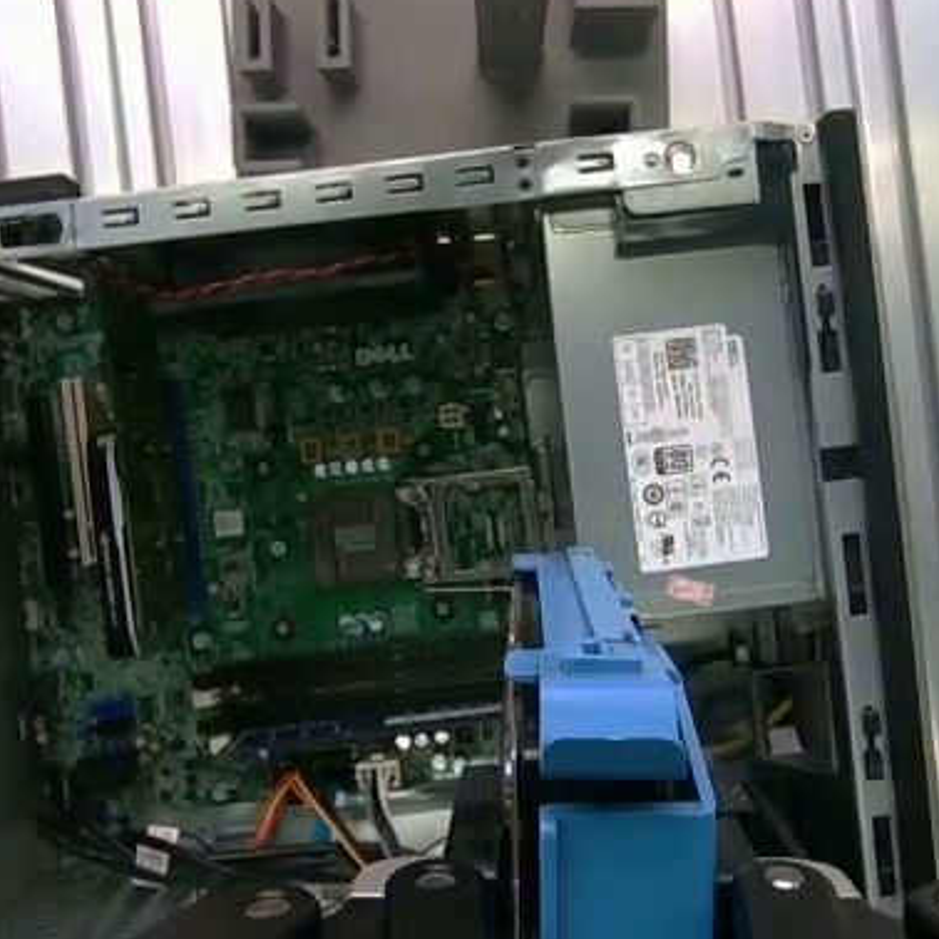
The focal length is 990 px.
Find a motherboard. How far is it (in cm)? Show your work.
Pixel: (276, 520)
Endpoints: (21, 559), (541, 513)
Size in the image = √((541 - 21)² + (559 - 513)²) = 522 px
Real size ≈ 24.4 cm
Distance from the camera = focal length × real size / size in the image = 990 × 24.4 / 522 = 46.3 cm
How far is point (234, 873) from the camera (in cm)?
39.5
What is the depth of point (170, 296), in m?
0.319
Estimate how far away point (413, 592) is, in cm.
46.1
